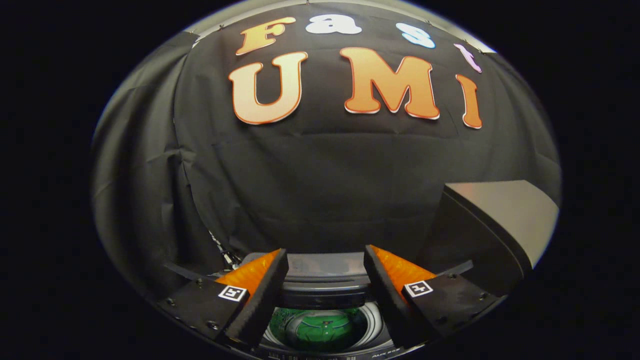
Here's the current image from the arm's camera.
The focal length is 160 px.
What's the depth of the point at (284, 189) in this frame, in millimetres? Roughly 624 mm.
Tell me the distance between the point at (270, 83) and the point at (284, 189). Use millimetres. Roughly 481 mm.
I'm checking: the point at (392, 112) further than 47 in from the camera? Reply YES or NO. NO.
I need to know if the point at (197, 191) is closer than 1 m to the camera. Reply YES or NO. YES.
